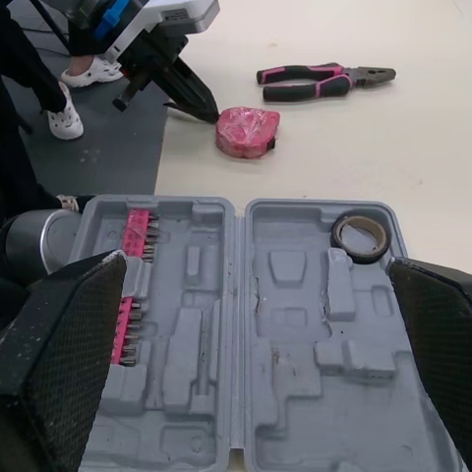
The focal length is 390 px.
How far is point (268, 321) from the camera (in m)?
0.26
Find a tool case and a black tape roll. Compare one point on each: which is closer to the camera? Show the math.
Tool case: pixel (274, 356), depth ≈ 24.9 cm
Black tape roll: pixel (358, 220), depth ≈ 30.4 cm
Depths: 24.9 < 30.4
Answer: tool case
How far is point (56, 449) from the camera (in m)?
0.06
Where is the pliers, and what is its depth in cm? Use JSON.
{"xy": [335, 79], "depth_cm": 41.1}
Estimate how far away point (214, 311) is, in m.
0.26
